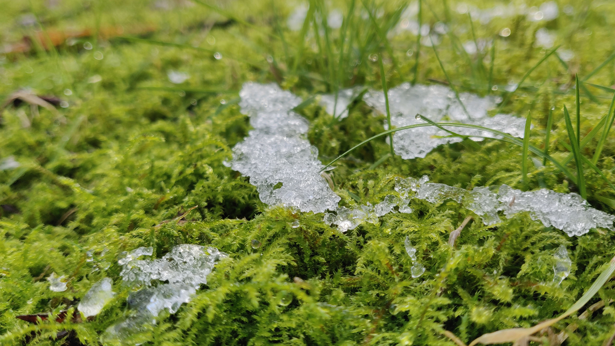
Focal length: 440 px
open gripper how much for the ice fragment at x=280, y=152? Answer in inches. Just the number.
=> 1.1
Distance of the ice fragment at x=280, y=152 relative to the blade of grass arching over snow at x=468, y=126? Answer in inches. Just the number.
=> 2.6
